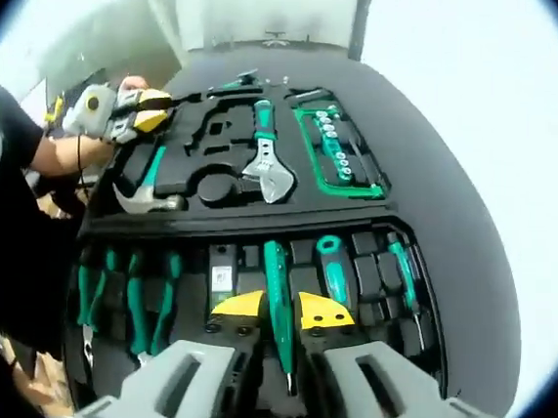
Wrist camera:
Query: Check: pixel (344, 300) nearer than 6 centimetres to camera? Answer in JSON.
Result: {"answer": false}
